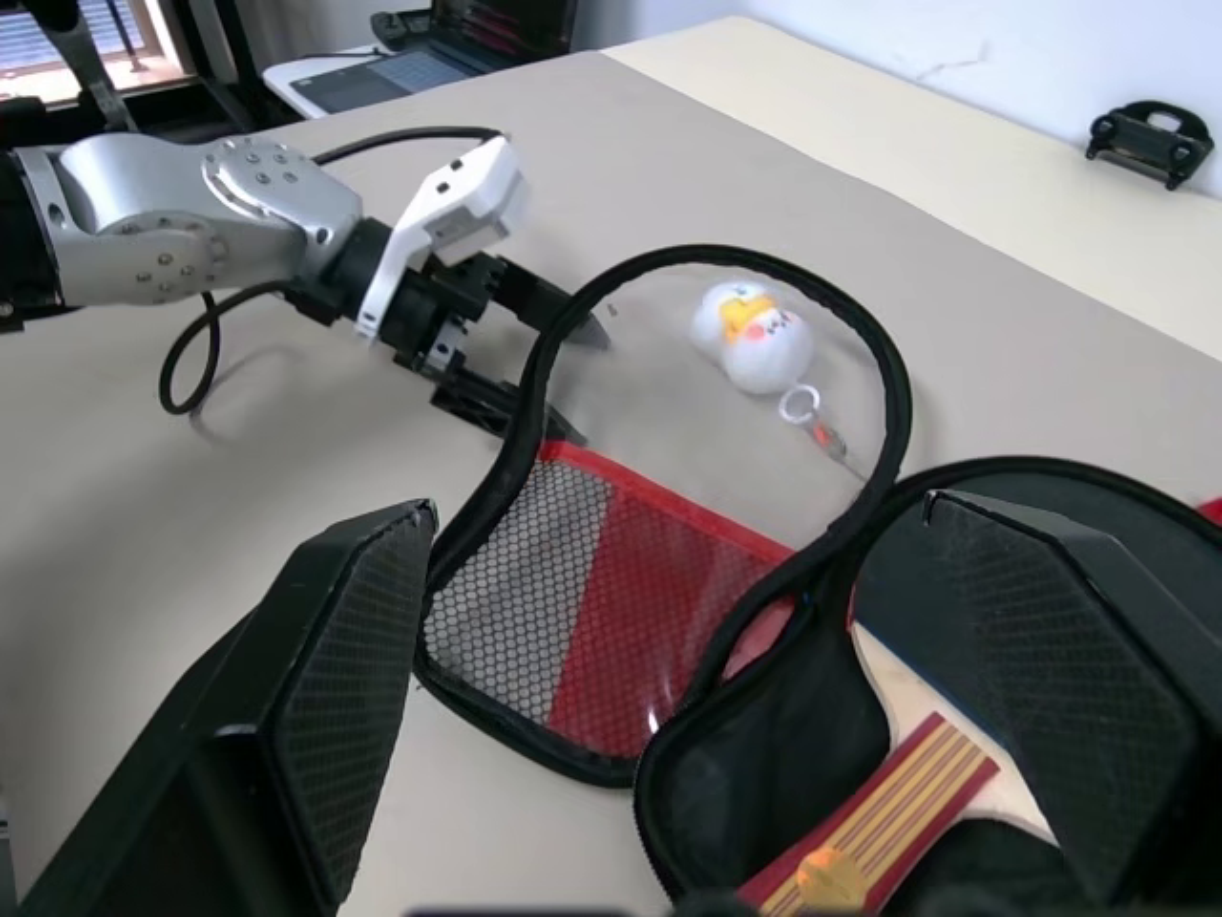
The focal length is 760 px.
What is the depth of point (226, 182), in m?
0.301
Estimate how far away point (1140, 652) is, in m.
0.065
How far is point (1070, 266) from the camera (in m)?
0.502
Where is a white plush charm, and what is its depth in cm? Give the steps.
Pixel: (760, 342)
Endpoints: (709, 292), (797, 380)
Apparent size = sqrt((797 - 709)^2 + (380 - 292)^2) = 124 px
Physical size ≈ 7.0 cm
Distance from the camera = focal length * physical size / apparent size = 760 * 7.0 / 124 = 42.9 cm
